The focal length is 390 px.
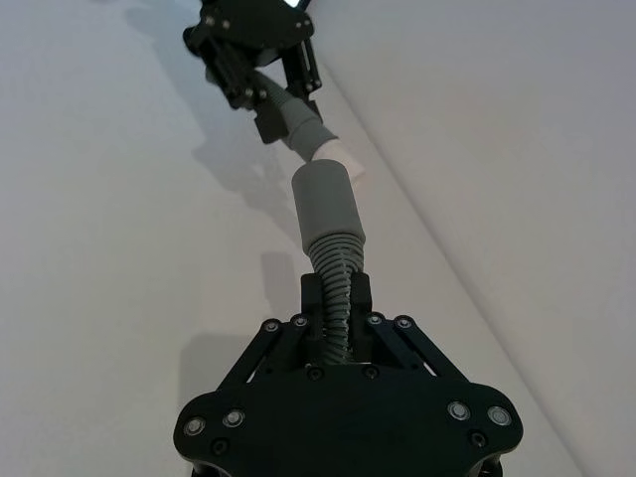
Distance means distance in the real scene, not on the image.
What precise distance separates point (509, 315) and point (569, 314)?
65 mm

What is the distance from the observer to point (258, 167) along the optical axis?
1.344 feet

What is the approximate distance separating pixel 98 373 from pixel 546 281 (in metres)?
0.437

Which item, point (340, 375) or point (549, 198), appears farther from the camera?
point (549, 198)

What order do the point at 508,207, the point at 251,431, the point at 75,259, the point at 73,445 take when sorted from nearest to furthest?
the point at 251,431 → the point at 73,445 → the point at 75,259 → the point at 508,207

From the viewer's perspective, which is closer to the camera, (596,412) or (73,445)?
(73,445)

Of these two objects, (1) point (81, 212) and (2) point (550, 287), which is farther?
(2) point (550, 287)

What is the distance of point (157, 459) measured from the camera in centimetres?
21.3

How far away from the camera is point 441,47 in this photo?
556 mm

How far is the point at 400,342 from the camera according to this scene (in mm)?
141

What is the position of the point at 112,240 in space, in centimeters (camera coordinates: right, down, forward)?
(-15.4, 0.2, 29.0)

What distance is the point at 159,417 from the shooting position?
0.744 feet

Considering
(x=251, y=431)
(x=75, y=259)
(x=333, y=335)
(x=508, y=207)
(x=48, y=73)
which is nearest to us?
(x=251, y=431)

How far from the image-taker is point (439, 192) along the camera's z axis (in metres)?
0.554

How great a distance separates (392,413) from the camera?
107mm

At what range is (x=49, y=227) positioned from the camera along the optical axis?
0.906 feet

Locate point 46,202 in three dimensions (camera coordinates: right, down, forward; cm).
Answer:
(-20.4, -2.7, 28.8)

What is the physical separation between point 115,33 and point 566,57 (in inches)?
20.46

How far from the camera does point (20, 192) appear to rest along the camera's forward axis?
0.285m

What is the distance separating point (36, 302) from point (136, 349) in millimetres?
68

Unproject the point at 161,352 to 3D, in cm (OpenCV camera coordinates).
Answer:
(-10.1, 7.3, 24.9)

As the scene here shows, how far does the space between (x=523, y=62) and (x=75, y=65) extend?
50.4 centimetres

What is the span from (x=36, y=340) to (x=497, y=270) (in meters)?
0.459
